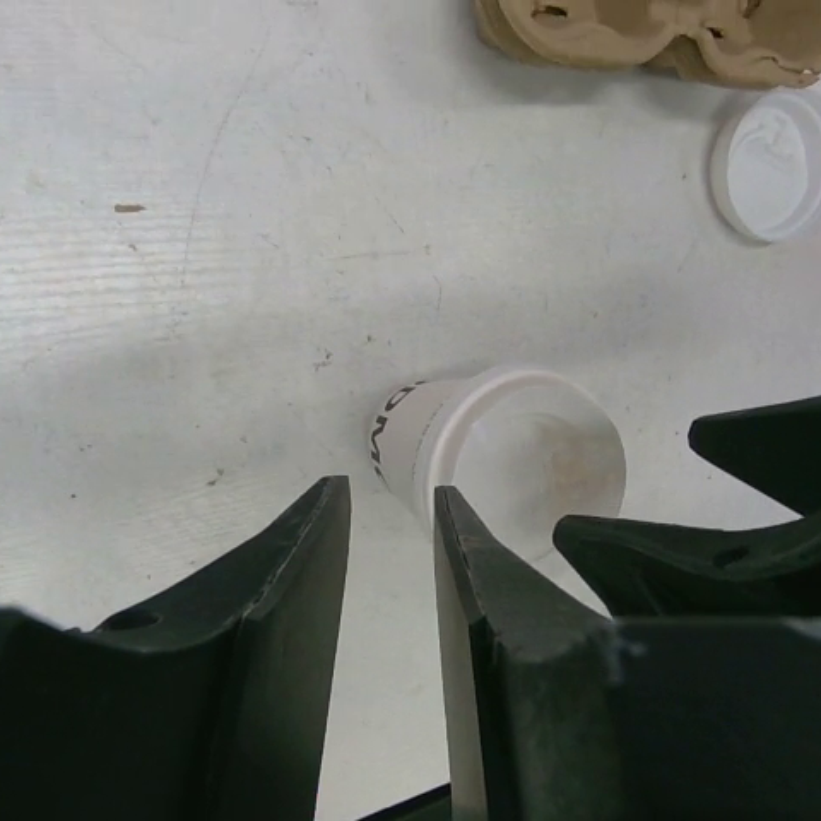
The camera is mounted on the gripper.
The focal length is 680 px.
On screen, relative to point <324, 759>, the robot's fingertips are higher.
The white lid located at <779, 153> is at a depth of 42.9 centimetres.
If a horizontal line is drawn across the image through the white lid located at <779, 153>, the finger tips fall below it.
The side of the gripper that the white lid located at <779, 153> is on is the right.
